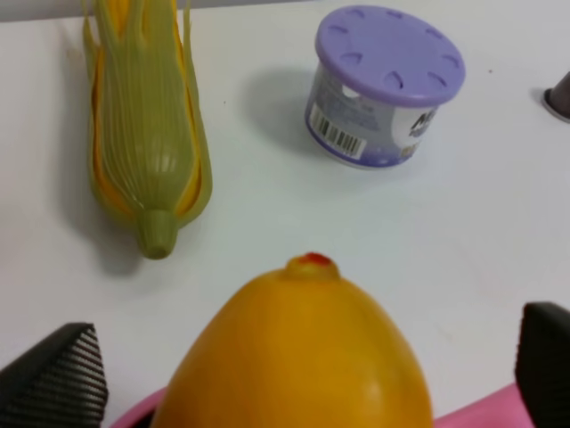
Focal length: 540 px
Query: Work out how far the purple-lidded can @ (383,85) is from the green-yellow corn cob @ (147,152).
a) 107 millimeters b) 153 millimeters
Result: a
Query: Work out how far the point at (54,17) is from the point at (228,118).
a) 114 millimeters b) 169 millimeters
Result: a
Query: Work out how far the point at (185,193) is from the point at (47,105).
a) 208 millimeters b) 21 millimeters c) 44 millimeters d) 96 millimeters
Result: d
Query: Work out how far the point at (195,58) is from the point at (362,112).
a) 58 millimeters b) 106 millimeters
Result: b
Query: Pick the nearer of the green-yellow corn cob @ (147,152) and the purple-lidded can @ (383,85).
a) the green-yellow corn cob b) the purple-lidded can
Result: a
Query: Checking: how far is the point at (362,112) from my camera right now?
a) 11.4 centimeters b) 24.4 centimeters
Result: b
